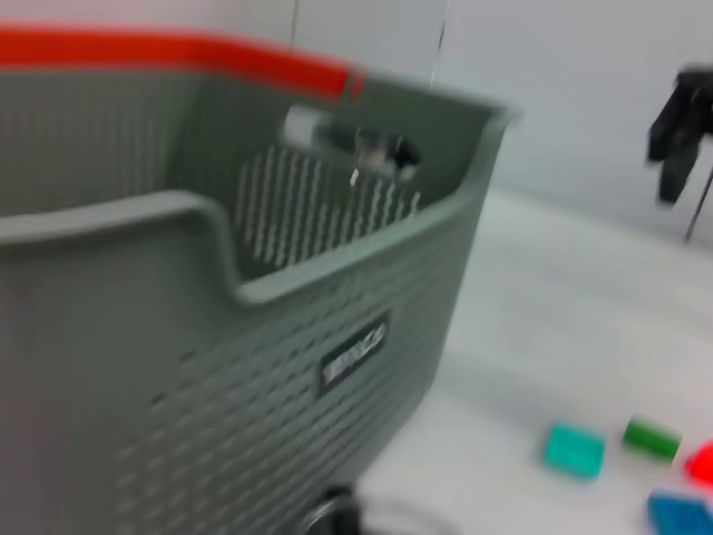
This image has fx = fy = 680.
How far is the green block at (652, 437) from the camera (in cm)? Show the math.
True size ≈ 1.8 cm
Edges: (646, 453), (657, 426)
Apparent size = √((657 - 646)² + (453 - 426)²) = 29 px
Depth = focal length × true size / apparent size = 680 × 1.8 / 29 = 42.2 cm
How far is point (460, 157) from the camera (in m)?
0.429
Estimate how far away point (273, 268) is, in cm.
52.9
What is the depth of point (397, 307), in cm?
31.7
